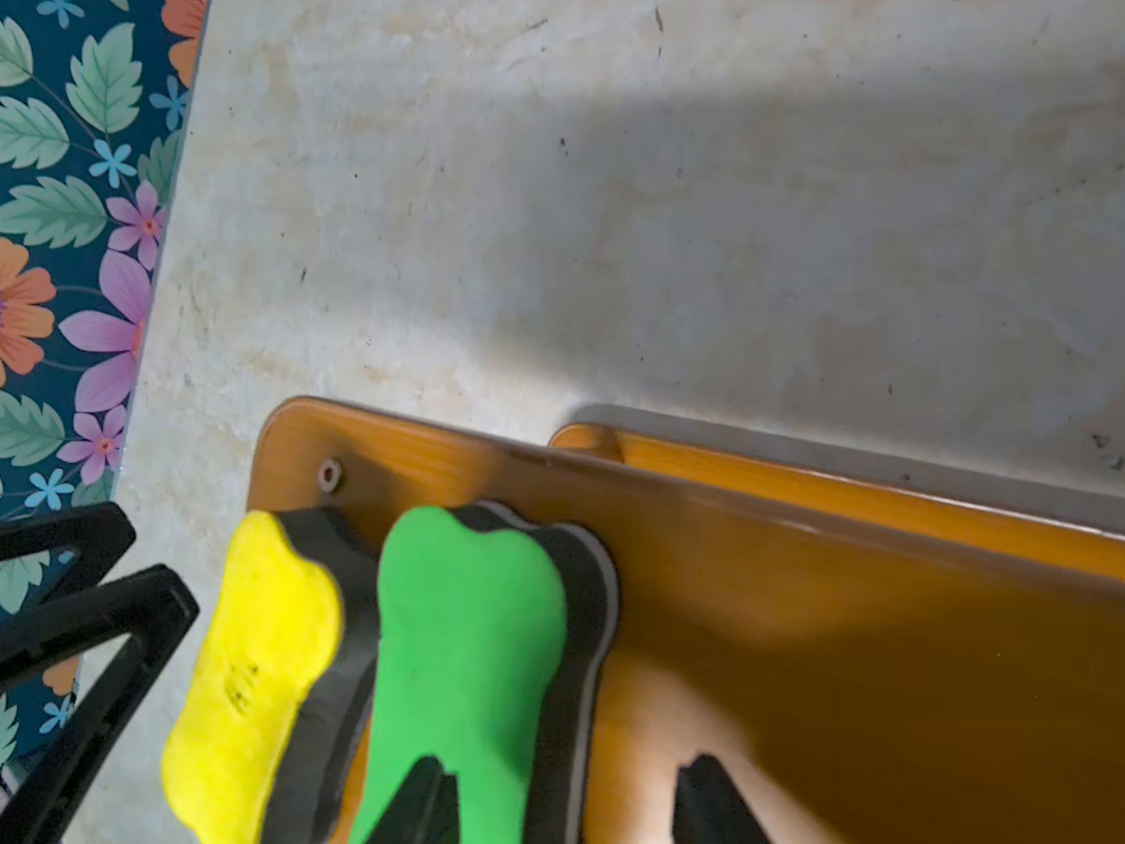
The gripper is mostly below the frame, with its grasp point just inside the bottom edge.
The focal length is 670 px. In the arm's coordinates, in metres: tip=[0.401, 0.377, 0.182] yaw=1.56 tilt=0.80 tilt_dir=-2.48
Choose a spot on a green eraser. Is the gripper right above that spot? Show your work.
Green eraser: pixel (468, 656)
Going straight down, the gripper lands at: (617, 744)
Gap right in the picture ≈ -0.017 m
Gap up in the picture ≈ 0.015 m
Picture right, in the arm's axes = (cos(yaw), sin(yaw)) = (cos(1.56), sin(1.56)) = (0.011, 1.000)
Picture up, in the arm's axes = (-sin(yaw), cos(yaw)) = (-1.000, 0.011)
Move = gap right * picture right + gap up * picture up = -0.017 * (0.011, 1.000) + 0.015 * (-1.000, 0.011) = (-0.015, -0.017) m
Target = tip + move = (0.401, 0.377) + (-0.015, -0.017) = (0.386, 0.360) m
Distance to move = sqrt((-0.015)^2 + (-0.017)^2) = 0.023 m
Lined up (within 0.02 m)? 0.023 >= 0.02, so no
